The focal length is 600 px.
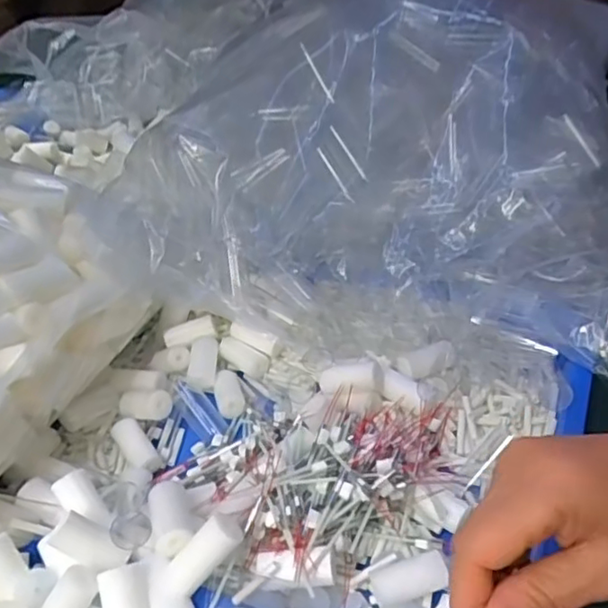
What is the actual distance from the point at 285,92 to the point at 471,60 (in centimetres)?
15.4

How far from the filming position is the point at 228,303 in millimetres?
438

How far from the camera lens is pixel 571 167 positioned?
443 millimetres

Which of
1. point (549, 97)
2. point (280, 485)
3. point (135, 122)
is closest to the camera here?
point (280, 485)

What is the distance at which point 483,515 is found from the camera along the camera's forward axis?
0.228 m

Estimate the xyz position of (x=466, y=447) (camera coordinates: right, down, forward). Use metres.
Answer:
(0.108, 0.095, 0.388)

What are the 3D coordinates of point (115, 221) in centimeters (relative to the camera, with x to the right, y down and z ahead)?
(-13.1, -5.7, 43.5)

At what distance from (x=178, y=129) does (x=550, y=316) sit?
0.989 feet

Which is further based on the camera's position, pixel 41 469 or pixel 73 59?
pixel 73 59

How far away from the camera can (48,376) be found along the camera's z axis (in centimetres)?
38.8

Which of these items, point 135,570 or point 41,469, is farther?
point 41,469

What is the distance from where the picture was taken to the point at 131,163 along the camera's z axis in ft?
1.535

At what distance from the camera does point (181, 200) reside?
0.482m

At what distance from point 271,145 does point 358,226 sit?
12.2cm

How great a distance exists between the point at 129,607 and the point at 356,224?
0.941 ft

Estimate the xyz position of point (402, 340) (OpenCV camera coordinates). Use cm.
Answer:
(7.5, 2.8, 45.1)

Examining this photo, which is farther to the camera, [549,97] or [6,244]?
[549,97]

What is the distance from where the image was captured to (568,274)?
1.330 ft

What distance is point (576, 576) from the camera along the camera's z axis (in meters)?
0.218

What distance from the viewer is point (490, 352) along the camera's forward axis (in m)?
0.430

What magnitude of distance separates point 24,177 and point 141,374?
158mm

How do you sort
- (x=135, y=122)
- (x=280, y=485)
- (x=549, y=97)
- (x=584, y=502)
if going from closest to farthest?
(x=584, y=502)
(x=280, y=485)
(x=549, y=97)
(x=135, y=122)

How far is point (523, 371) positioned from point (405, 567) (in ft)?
0.561
